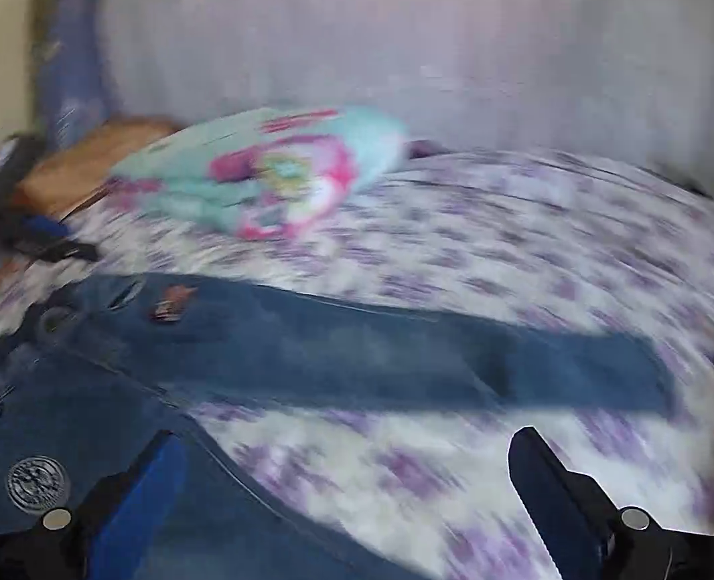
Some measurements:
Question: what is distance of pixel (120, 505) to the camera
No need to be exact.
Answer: It's 71 mm away.

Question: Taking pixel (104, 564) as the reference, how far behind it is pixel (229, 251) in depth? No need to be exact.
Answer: Just about 445 mm.

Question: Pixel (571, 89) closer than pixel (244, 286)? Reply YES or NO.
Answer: NO.

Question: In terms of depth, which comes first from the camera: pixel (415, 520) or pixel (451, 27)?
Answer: Pixel (415, 520) is closest.

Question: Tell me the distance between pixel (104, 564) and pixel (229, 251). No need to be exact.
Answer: approx 470 mm

